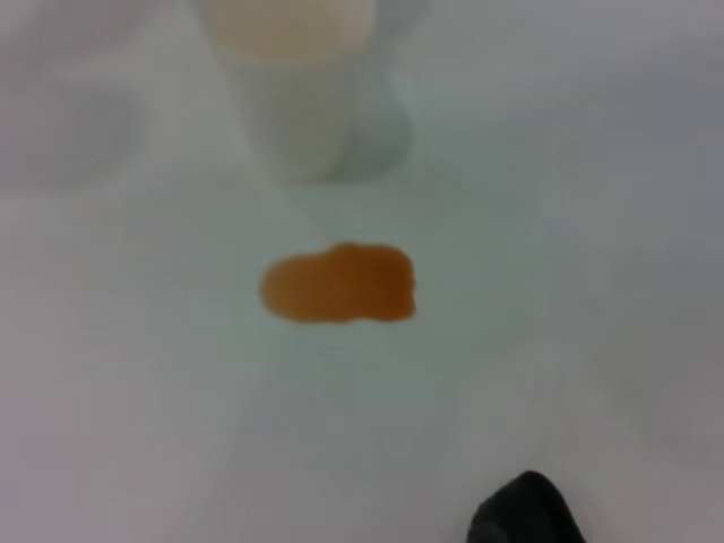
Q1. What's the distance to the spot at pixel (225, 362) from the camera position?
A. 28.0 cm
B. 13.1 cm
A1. A.

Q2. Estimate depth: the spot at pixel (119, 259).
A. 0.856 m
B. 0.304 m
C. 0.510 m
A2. B.

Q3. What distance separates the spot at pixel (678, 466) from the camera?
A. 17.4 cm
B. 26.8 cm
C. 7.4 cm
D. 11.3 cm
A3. B.

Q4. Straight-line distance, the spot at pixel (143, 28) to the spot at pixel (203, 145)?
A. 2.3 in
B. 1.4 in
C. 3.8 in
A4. C.

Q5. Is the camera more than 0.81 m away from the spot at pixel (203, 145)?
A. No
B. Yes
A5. A.

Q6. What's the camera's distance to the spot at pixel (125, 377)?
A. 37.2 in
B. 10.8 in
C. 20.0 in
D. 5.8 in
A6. B.

